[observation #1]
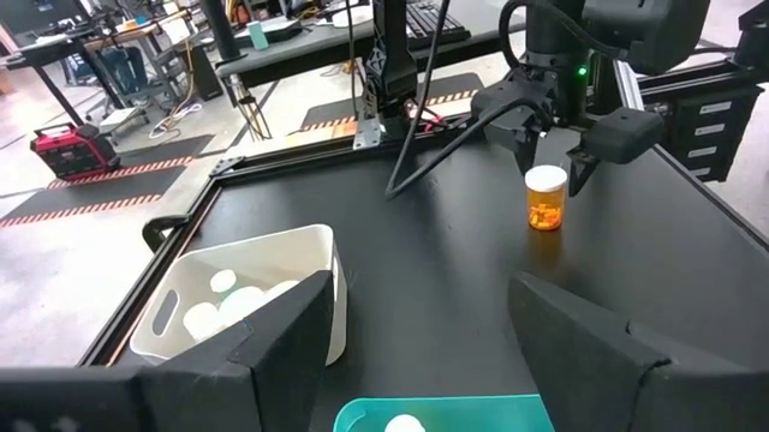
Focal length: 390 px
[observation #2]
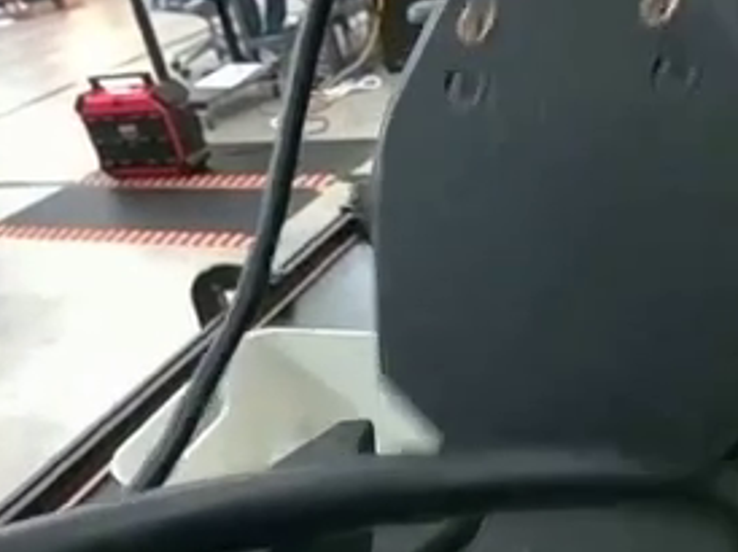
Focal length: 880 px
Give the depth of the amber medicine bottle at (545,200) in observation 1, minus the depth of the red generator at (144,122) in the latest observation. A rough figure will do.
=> -3.15 metres
